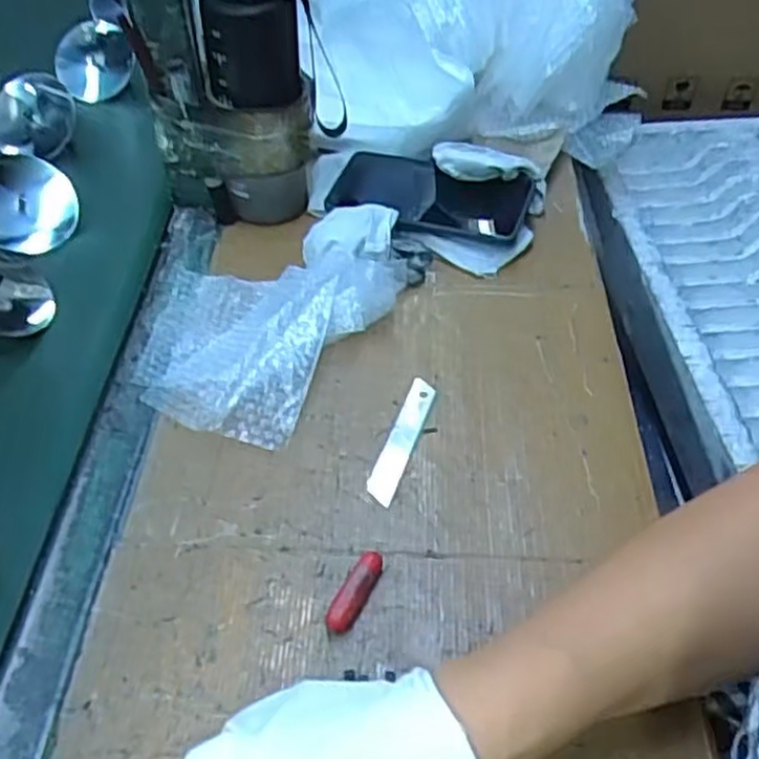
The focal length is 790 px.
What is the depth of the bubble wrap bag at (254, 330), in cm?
57.4
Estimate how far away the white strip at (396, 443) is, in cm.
50.6
